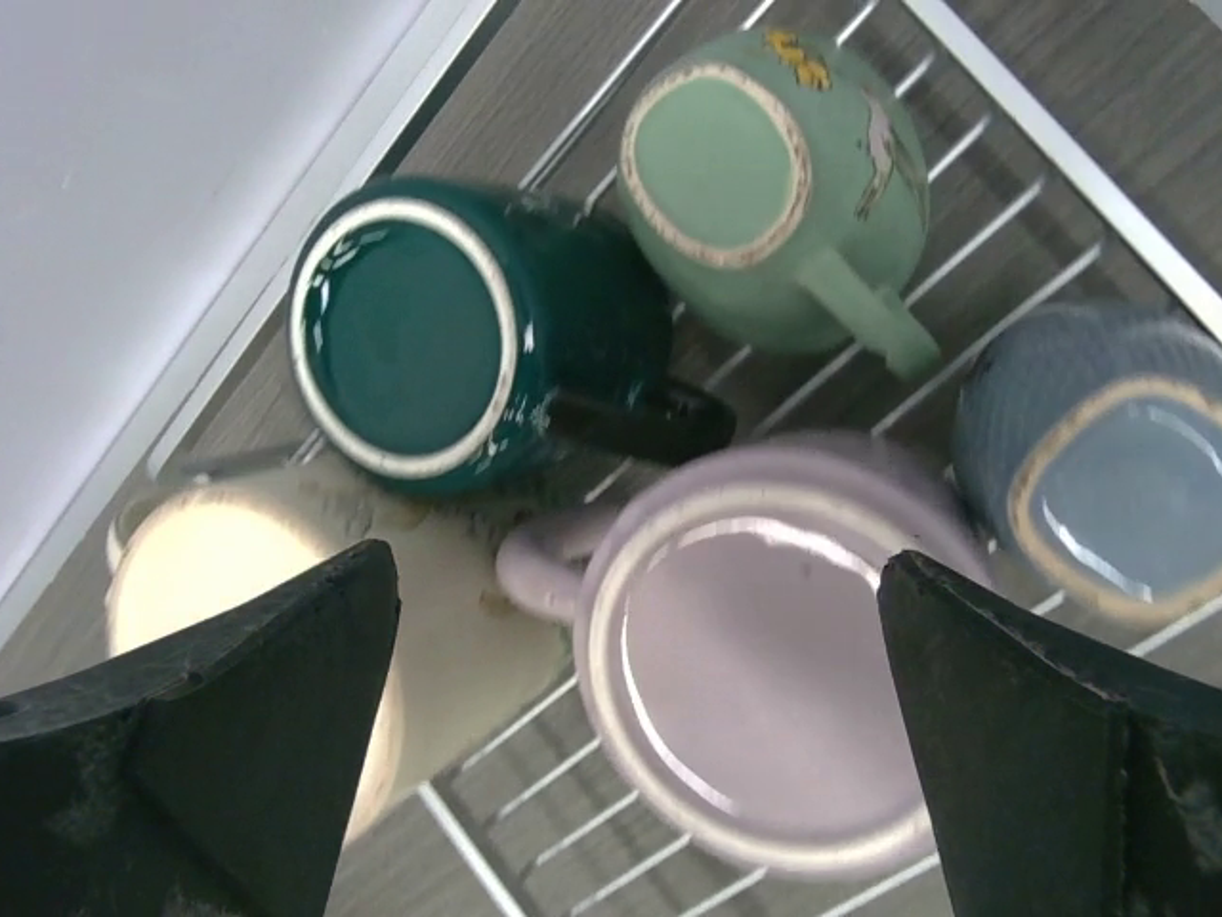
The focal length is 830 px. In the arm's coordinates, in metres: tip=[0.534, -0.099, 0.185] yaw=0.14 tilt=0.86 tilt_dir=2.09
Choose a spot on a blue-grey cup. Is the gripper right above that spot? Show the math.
Blue-grey cup: pixel (1125, 476)
Where the gripper would land: (702, 536)
Error right in the picture ≈ 0.081 m
Error up in the picture ≈ 0.016 m
Picture right, in the arm's axes = (cos(yaw), sin(yaw)) = (cos(0.14), sin(0.14)) = (0.990, 0.140)
Picture up, in the arm's axes = (-sin(yaw), cos(yaw)) = (-0.140, 0.990)
Move = error right · picture right + error up · picture up = 0.081 · (0.990, 0.140) + 0.016 · (-0.140, 0.990) = (0.078, 0.027) m
Target = tip + move = (0.534, -0.099) + (0.078, 0.027) = (0.612, -0.072) m
Length of the move = √(0.078² + 0.027²) = 0.083 m
Lined up (within 0.02 m)? 0.083 ≥ 0.02, so no
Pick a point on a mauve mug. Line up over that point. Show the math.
Mauve mug: pixel (715, 606)
Where the gripper would land: (702, 536)
Error right in the picture ≈ 0.002 m
Error up in the picture ≈ -0.016 m
Picture right, in the arm's axes = (cos(yaw), sin(yaw)) = (cos(0.14), sin(0.14)) = (0.990, 0.140)
Picture up, in the arm's axes = (-sin(yaw), cos(yaw)) = (-0.140, 0.990)
Move = error right · picture right + error up · picture up = 0.002 · (0.990, 0.140) + (-0.016) · (-0.140, 0.990) = (0.004, -0.016) m
Target = tip + move = (0.534, -0.099) + (0.004, -0.016) = (0.538, -0.115) m
Length of the move = √(0.004² + (-0.016)²) = 0.016 m
Lined up before the move (within 0.02 m)? 0.016 < 0.02, so yes
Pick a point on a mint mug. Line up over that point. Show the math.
Mint mug: pixel (772, 163)
Where the gripper would land: (702, 536)
Error right in the picture ≈ 0.009 m
Error up in the picture ≈ 0.085 m
Picture right, in the arm's axes = (cos(yaw), sin(yaw)) = (cos(0.14), sin(0.14)) = (0.990, 0.140)
Picture up, in the arm's axes = (-sin(yaw), cos(yaw)) = (-0.140, 0.990)
Move = error right · picture right + error up · picture up = 0.009 · (0.990, 0.140) + 0.085 · (-0.140, 0.990) = (-0.003, 0.085) m
Target = tip + move = (0.534, -0.099) + (-0.003, 0.085) = (0.531, -0.014) m
Length of the move = √((-0.003)² + 0.085²) = 0.085 m
Lined up before the move (within 0.02 m)? 0.085 ≥ 0.02, so no
